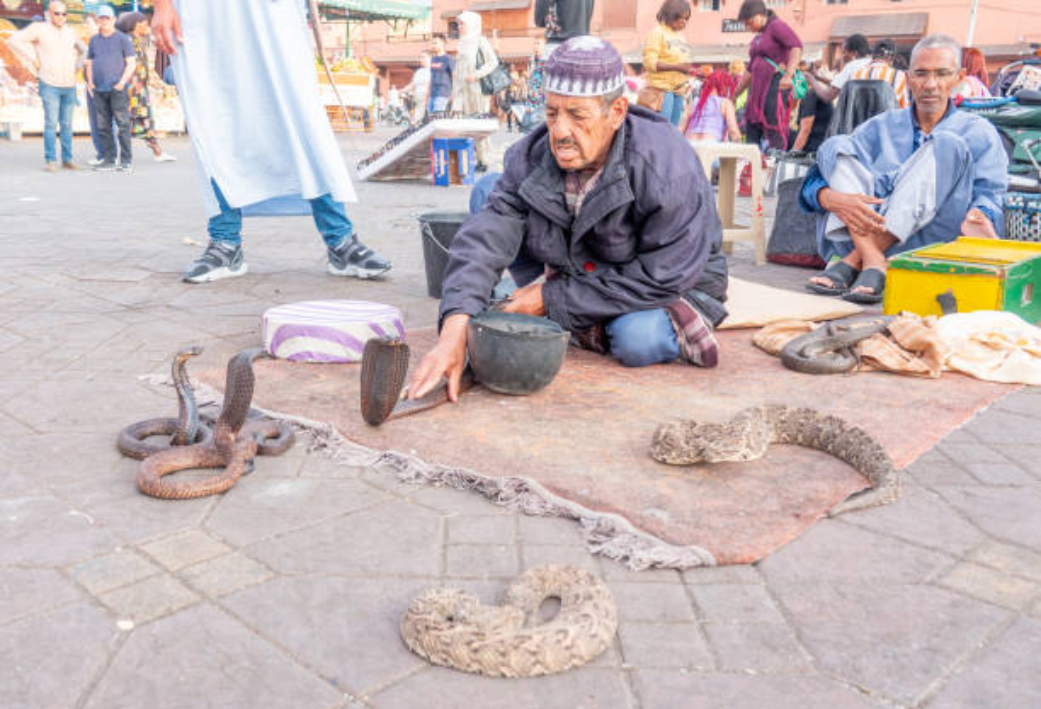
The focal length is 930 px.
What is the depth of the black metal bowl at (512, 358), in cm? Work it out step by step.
Edges: (467, 346), (569, 346)
Actual span ≈ 32.7 cm
Apparent span = 569 − 467 = 102 px
Distance = focal length × actual span ÷ apparent span = 930 × 32.7 ÷ 102 = 298.1 cm
